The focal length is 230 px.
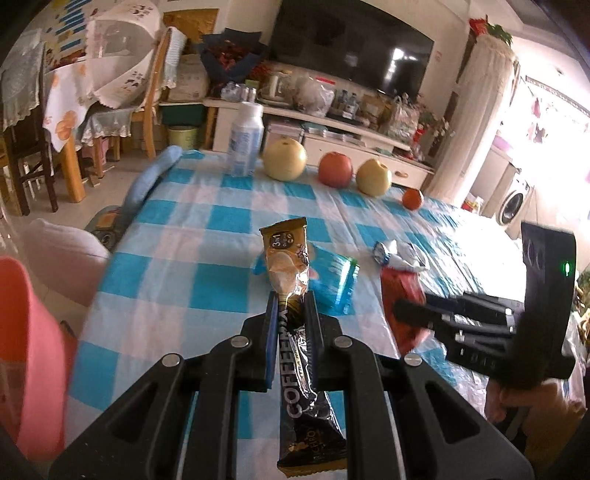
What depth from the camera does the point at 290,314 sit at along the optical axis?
11.4 centimetres

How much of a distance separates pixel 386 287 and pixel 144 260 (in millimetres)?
243

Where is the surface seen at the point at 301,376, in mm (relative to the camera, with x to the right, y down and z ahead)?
(4, 61, 90)

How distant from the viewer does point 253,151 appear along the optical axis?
367mm

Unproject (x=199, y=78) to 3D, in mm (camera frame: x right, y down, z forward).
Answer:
(-573, -1012, 1053)

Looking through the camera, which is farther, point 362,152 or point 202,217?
point 362,152

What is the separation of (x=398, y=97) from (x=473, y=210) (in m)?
1.321

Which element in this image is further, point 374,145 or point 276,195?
point 374,145

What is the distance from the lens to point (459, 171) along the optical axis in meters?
1.398

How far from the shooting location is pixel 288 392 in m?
0.082

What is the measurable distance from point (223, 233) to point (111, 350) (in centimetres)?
18.7

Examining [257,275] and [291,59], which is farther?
[291,59]

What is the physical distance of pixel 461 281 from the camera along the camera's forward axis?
31.2 cm

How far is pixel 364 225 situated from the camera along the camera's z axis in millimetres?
362

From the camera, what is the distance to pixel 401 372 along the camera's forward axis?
60 millimetres

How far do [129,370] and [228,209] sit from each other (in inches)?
9.48

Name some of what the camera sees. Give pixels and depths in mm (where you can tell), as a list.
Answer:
- red apple (335, 170): 420 mm
- red wrapper (400, 291): 173 mm
- TV cabinet (331, 124): 1273 mm
- white bottle (244, 138): 343 mm
- small orange (412, 199): 457 mm
- pink bin (33, 350)

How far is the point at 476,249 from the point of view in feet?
1.391
